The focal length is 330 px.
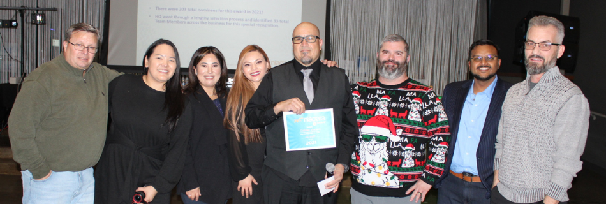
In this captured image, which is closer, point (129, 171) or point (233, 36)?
point (129, 171)

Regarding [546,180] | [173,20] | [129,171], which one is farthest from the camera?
[173,20]

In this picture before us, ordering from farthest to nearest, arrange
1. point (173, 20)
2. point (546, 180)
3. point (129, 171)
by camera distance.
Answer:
point (173, 20) > point (129, 171) > point (546, 180)

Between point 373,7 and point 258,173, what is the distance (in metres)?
4.62

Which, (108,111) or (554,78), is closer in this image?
(554,78)

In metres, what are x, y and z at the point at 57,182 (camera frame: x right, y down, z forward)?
(-1.54, 0.50, 2.07)

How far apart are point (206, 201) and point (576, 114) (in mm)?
2247

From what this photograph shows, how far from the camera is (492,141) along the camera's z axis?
224 cm

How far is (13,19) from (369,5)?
7.20 metres

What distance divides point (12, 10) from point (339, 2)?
263 inches

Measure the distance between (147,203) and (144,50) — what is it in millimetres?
4077

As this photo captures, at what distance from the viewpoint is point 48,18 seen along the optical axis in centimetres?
630

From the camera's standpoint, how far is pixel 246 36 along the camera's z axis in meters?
5.59

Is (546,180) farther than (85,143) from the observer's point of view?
No

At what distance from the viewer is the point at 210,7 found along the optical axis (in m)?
5.55

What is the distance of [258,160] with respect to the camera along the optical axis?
2316mm

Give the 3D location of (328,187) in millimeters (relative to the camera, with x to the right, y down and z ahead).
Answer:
(159, 529, 2035)

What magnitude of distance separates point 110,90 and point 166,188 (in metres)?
0.79

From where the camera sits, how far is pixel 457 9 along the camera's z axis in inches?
242

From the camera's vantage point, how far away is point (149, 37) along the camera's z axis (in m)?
5.49

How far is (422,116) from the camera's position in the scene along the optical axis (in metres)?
2.20

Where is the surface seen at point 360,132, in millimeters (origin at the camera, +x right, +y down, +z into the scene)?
(396, 208, 2260)

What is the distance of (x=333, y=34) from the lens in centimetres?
595
